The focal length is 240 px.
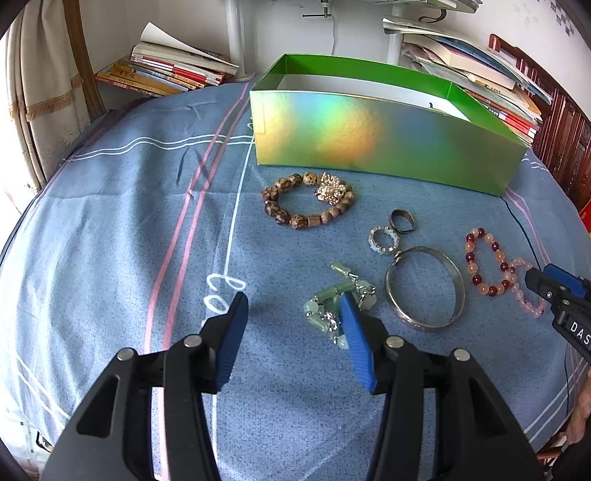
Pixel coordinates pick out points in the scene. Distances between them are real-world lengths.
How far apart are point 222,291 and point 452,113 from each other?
40.5 cm

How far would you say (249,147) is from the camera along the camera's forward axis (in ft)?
0.762

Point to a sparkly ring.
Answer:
(384, 241)

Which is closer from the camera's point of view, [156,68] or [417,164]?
[417,164]

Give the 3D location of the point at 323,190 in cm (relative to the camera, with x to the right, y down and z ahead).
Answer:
(2.1, -3.8, 17.6)

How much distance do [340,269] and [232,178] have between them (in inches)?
4.93

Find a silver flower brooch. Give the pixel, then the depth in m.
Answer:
(331,191), 0.174 m

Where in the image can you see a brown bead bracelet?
[292, 212]

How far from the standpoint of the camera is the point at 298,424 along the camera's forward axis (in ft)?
0.300

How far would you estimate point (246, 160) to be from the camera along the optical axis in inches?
8.57

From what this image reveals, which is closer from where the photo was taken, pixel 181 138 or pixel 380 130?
pixel 380 130

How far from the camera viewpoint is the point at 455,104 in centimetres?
26.1

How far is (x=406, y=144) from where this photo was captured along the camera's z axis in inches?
6.77

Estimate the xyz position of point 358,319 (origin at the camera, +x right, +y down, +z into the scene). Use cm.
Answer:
(2.6, 3.3, 9.2)

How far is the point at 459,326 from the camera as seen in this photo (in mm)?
119

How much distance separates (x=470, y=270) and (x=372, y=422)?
12.7 cm

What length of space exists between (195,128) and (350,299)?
0.285 m

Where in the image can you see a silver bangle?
[424, 288]

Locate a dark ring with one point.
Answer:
(403, 220)

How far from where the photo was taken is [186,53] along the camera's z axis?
307 mm

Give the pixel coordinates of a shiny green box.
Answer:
(373, 135)

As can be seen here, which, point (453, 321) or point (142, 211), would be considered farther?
point (142, 211)

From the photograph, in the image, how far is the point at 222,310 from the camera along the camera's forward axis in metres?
0.130
